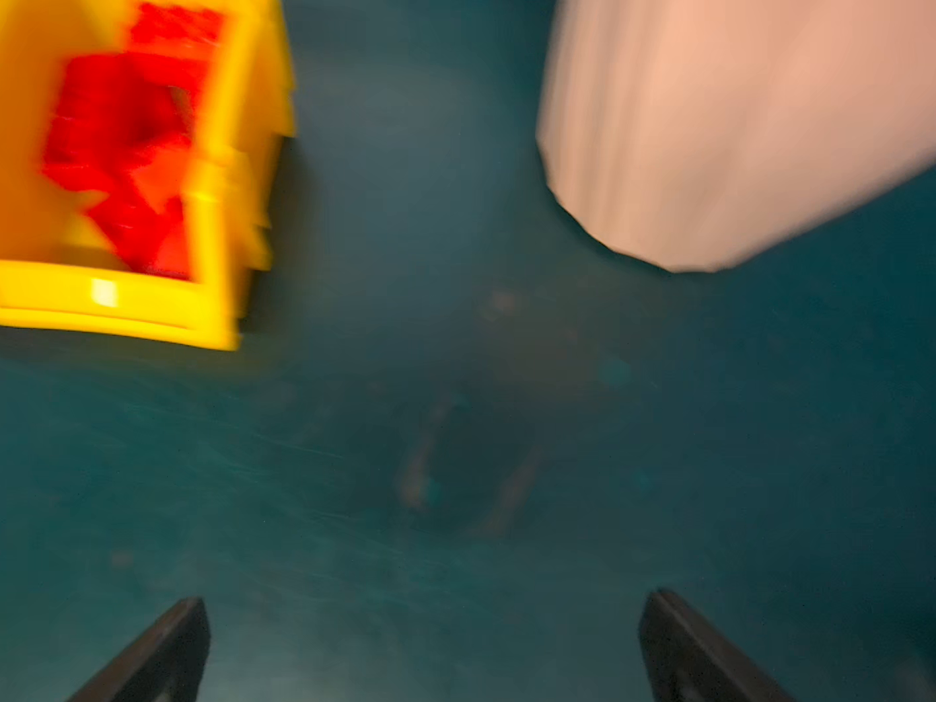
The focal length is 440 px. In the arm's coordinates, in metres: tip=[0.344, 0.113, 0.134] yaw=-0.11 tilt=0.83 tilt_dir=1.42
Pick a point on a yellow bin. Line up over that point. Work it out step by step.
Yellow bin: pixel (22, 262)
Spot straight below the gripper: (403, 601)
Offset right in the image ≈ -0.172 m
Offset up in the image ≈ 0.129 m
Image right, in the arm's axes = (cos(yaw), sin(yaw)) = (cos(-0.11), sin(-0.11)) = (0.994, -0.110)
Image up, in the arm's axes = (-sin(yaw), cos(yaw)) = (0.110, 0.994)
Move = offset right · image right + offset up · image up = -0.172 · (0.994, -0.110) + 0.129 · (0.110, 0.994) = (-0.157, 0.147) m
Goal = tip + move = (0.344, 0.113) + (-0.157, 0.147) = (0.187, 0.260) m
Distance to move = √((-0.157)² + 0.147²) = 0.215 m
Lined up before the move (within 0.02 m)? 0.215 ≥ 0.02, so no
